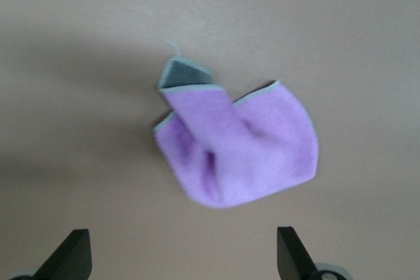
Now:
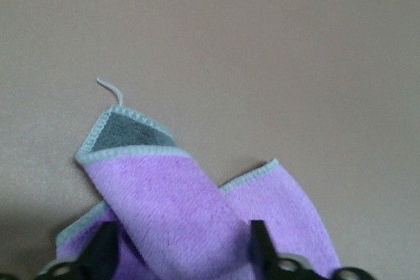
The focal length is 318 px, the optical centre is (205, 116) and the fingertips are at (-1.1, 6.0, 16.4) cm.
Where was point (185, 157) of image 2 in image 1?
[217, 90]
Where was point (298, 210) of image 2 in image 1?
[291, 111]
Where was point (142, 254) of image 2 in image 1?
[194, 137]
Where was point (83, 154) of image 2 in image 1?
[161, 87]
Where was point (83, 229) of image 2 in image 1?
[166, 123]
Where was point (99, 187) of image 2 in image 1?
[172, 105]
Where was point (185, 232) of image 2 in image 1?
[214, 130]
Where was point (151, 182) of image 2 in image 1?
[199, 105]
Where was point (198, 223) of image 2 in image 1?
[221, 127]
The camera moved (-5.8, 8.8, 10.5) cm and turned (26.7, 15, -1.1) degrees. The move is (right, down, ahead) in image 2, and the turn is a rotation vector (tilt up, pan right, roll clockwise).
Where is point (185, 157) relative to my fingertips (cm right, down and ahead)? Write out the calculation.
In image 1: (217, 90)
Lens distortion: small
Corrected for the turn = (217, 90) rotated by (-26.7, -15, 1.1) degrees = (128, 246)
Parallax in y = 246 - 157 = 89 px
Pixels from centre = 246 - 116 = 130 px
Depth = (focal length * move down - pixels from centre * move ahead) / parallax = (318 * 8.8 - 130 * 10.5) / 89 = (2798.4 - 1365) / 89 = 1433.4 / 89 = 16.1 cm
Right of the camera = (x - centre x) * depth / focal length = (185 - 205) * 16.1 / 318 = -1.0 cm
Down from the camera = (y - centre y) * depth / focal length = (157 - 116) * 16.1 / 318 = 2.1 cm
Offset = (right, down, depth) - fingertips = (-1.0, 2.1, 16.1) - (-1.1, 6.0, 16.4) = (0.1, -3.9, -0.3) cm
Between the fingers? no
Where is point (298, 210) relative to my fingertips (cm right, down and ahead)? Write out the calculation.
In image 1: (291, 111)
Lens distortion: small
Corrected for the turn = (291, 111) rotated by (-26.7, -15, 1.1) degrees = (207, 269)
Parallax in x = 207 - 298 = -91 px
Pixels from centre = 207 - 205 = 2 px
Depth = (focal length * move right - pixels from centre * move ahead) / parallax = (318 * (-5.8) - 2 * 10.5) / (-91) = (-1844.4 - 21) / (-91) = -1865.4 / (-91) = 20.5 cm
Right of the camera = (x - centre x) * depth / focal length = (298 - 205) * 20.5 / 318 = 6.0 cm
Down from the camera = (y - centre y) * depth / focal length = (210 - 116) * 20.5 / 318 = 6.1 cm
Offset = (right, down, depth) - fingertips = (6.0, 6.1, 20.5) - (-1.1, 6.0, 16.4) = (7.1, 0.1, 4.1) cm
Between the fingers? no
